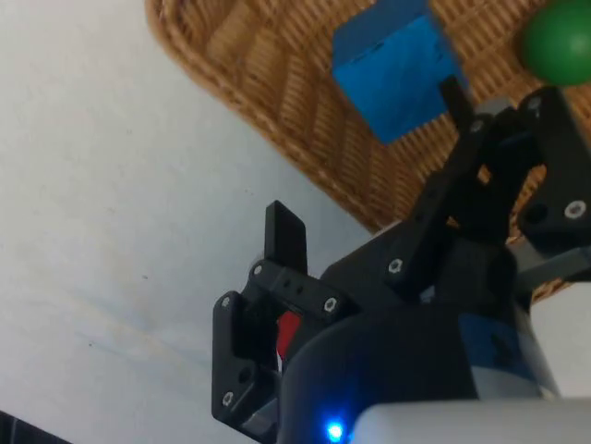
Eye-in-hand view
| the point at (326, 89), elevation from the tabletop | 0.7 inches |
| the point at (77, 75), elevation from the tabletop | 0.0 inches |
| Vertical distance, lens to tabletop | 12.6 inches |
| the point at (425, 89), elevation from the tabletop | 2.8 inches |
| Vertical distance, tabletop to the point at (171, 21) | 2.7 inches |
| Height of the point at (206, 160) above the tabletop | 0.0 inches |
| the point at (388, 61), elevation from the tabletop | 2.7 inches |
